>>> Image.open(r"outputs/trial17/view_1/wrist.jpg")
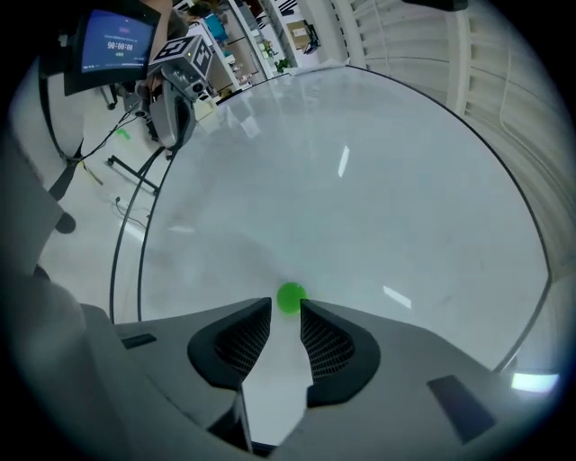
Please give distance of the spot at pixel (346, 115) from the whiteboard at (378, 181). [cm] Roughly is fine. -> Approx. 19 centimeters
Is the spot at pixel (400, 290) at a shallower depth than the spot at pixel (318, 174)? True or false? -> True
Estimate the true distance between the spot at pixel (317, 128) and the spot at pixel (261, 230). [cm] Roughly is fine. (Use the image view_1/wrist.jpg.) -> Approx. 23 centimeters
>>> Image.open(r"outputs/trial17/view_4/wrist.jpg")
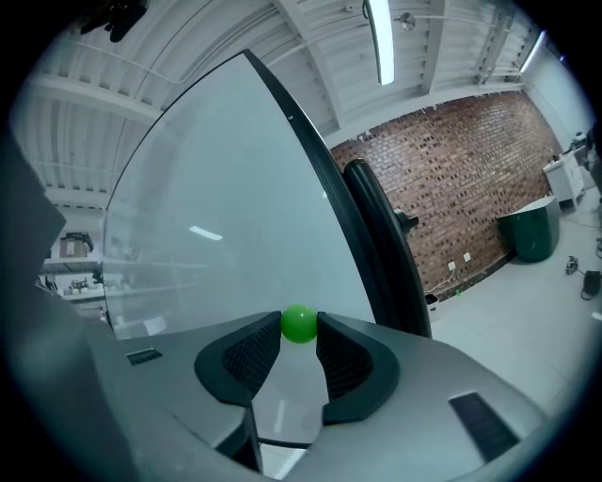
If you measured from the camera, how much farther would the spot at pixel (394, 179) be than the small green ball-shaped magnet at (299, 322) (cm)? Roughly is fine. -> Approx. 150 centimeters
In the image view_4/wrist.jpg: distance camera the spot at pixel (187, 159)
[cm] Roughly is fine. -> Approx. 17 centimeters
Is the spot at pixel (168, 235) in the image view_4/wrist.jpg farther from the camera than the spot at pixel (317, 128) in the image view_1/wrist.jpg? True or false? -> False
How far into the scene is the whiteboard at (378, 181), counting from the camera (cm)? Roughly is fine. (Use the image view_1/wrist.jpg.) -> Approx. 17 centimeters
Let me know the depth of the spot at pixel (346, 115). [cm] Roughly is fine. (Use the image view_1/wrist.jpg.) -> Approx. 23 centimeters
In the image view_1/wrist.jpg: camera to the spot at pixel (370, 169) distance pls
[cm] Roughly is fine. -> Approx. 18 centimeters
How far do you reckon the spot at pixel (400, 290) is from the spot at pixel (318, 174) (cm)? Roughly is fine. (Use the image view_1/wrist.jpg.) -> Approx. 19 centimeters
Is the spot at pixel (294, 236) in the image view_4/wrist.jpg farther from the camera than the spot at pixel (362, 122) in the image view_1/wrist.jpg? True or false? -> False
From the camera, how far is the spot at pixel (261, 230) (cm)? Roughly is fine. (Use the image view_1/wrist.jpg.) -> Approx. 19 centimeters
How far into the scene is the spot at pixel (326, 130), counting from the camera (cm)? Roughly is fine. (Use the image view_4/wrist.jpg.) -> Approx. 198 centimeters
